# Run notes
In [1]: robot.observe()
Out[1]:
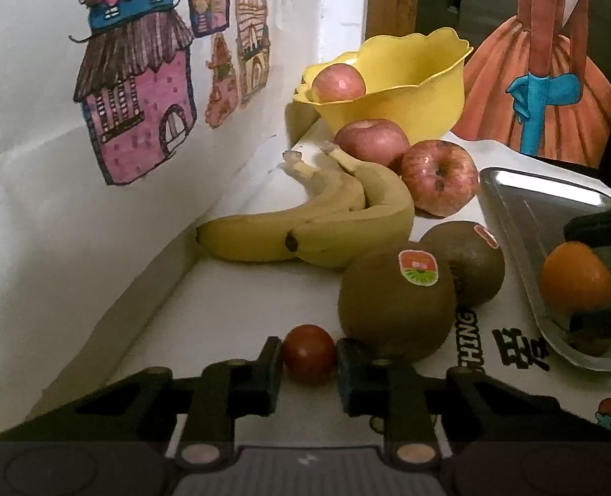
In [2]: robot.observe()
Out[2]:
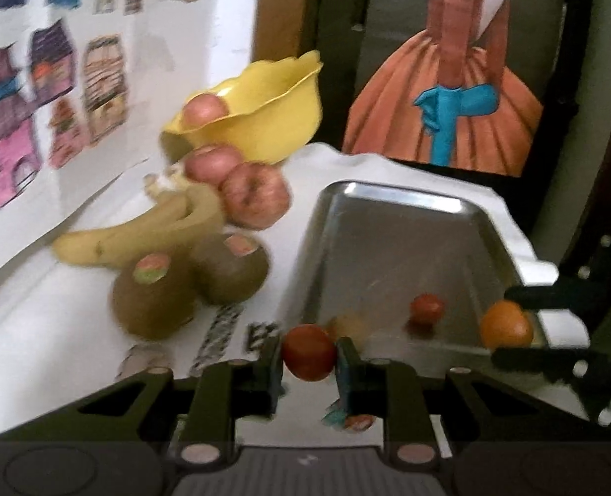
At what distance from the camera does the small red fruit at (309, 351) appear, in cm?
14.9 cm
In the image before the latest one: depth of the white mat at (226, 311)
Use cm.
18.8 cm
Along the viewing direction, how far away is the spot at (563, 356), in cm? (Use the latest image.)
13.5 cm
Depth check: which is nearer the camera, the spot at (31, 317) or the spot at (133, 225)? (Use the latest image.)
the spot at (31, 317)
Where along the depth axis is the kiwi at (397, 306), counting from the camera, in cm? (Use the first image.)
14.5 cm
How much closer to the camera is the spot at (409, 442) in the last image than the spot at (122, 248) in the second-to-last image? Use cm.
7.6 cm
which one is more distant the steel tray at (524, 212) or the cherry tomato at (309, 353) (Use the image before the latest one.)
the steel tray
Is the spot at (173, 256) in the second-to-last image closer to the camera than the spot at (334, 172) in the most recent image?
yes
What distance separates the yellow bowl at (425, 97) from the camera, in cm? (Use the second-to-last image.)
31.6 cm
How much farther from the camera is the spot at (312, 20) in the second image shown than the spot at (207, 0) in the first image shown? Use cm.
45.4 cm
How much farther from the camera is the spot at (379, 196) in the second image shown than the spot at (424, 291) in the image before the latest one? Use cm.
29.8 cm
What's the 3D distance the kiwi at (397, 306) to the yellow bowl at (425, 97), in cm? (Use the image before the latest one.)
24.9 cm
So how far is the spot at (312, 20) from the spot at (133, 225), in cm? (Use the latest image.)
56.2 cm
